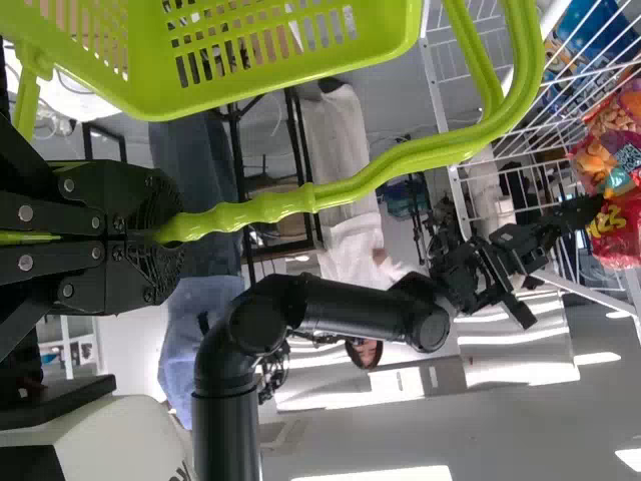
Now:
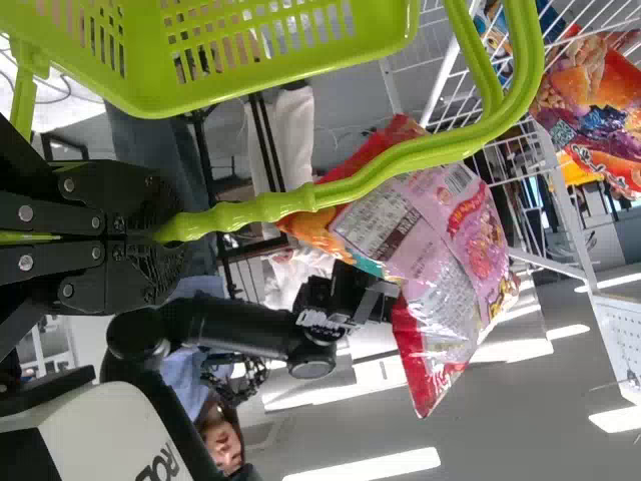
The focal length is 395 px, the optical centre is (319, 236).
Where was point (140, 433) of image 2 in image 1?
[157, 451]
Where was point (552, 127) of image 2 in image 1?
[617, 151]
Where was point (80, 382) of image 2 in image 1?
[97, 395]
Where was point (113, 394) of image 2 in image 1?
[131, 409]
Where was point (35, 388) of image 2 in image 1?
[53, 399]
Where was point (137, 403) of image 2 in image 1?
[155, 418]
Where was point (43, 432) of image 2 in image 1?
[58, 450]
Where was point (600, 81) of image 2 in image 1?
out of view
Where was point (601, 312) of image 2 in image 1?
out of view
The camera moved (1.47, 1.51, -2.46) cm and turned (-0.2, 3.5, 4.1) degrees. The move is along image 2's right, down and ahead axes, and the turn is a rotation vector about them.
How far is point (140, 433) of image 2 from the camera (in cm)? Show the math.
In image 1: (157, 451)
Lens distortion: small
Without the rotation = (157, 451) rotated by (0.2, -3.5, -4.1) degrees = (145, 467)
Disparity in y = 467 - 433 = 34 px
Pixels from centre = 467 - 236 = 231 px
Depth = (focal length * move down - pixels from centre * move ahead) / disparity = (395 * 1.51 - 231 * (-2.46)) / 34 = (596.45 - (-568.26)) / 34 = 1164.71 / 34 = 34.3 cm
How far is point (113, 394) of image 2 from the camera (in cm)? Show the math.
In image 1: (131, 409)
Lens distortion: small
Without the rotation = (131, 409) rotated by (0.2, -3.5, -4.1) degrees = (114, 427)
Disparity in y = 427 - 394 = 33 px
Pixels from centre = 427 - 236 = 191 px
Depth = (focal length * move down - pixels from centre * move ahead) / disparity = (395 * 1.51 - 191 * (-2.46)) / 33 = (596.45 - (-469.86)) / 33 = 1066.31 / 33 = 32.3 cm
